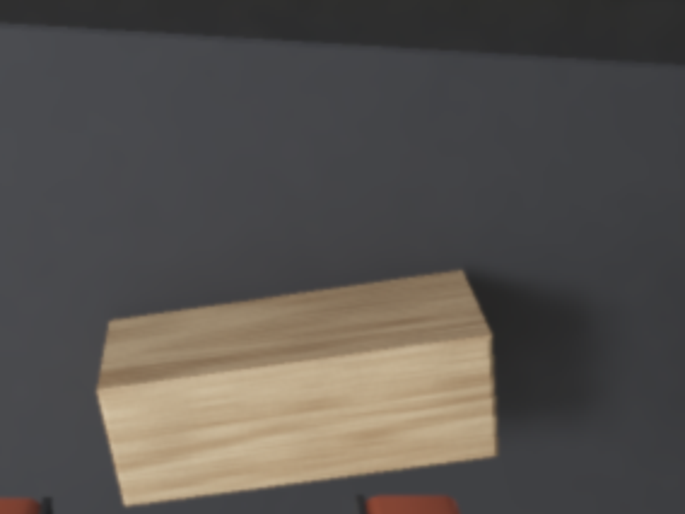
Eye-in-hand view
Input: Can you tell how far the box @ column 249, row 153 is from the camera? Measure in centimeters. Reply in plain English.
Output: The box @ column 249, row 153 appears at a camera distance of 22.6 cm.
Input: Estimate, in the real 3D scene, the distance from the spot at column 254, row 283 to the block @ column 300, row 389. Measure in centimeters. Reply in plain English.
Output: The block @ column 300, row 389 lies at a distance from the spot at column 254, row 283 of about 3.2 cm.
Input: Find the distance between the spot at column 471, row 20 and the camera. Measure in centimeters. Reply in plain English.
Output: The spot at column 471, row 20 has a depth from the camera of 24.9 cm.
